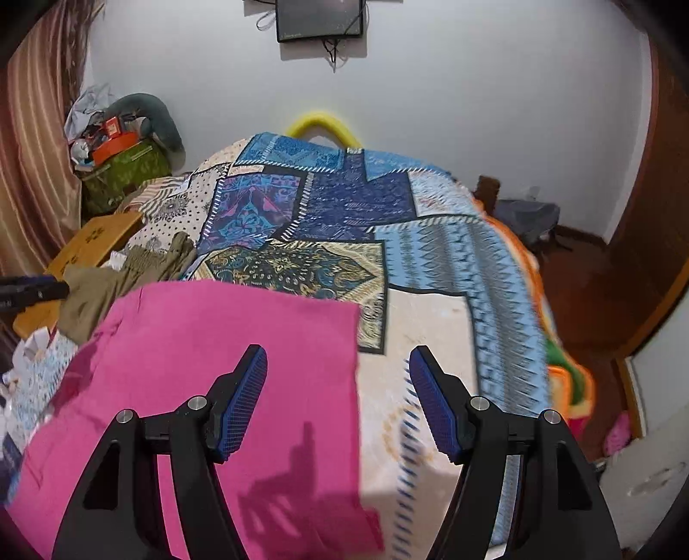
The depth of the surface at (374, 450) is 7.2 in.
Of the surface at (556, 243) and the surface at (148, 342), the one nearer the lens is the surface at (148, 342).
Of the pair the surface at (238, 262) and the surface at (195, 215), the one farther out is the surface at (195, 215).
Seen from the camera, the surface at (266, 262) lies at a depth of 12.1 in.
